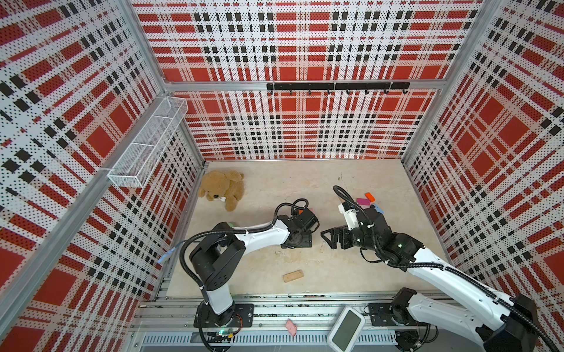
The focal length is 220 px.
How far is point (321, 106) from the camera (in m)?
1.020
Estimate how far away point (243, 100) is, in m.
0.988
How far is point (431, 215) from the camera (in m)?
1.058
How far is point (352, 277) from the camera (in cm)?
83.5
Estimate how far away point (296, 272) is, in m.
0.835
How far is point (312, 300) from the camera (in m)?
0.791
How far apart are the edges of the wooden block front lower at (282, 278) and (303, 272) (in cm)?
8.3
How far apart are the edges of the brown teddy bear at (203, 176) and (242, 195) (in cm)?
22.3
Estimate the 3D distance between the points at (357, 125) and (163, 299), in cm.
114.0
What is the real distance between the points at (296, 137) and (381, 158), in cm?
51.7
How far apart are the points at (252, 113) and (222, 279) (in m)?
0.791
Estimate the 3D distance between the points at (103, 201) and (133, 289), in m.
0.333
